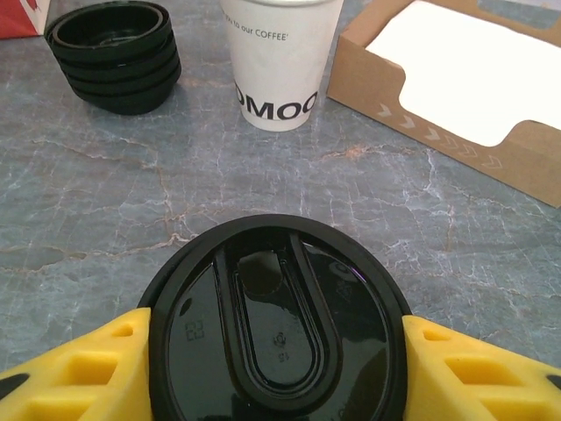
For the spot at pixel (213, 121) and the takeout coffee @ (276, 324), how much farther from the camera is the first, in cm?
19.2 cm.
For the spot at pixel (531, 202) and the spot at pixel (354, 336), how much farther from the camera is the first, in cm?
16.7 cm.
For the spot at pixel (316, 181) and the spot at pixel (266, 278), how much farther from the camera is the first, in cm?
15.4 cm.
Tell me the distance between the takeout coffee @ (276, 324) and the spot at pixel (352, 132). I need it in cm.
22.4 cm.
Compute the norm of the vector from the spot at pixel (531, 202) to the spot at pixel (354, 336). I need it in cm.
24.1 cm.
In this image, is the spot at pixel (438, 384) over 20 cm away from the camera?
No.
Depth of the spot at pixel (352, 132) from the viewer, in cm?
28.7 cm.
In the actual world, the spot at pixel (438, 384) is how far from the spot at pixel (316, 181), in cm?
19.1 cm.
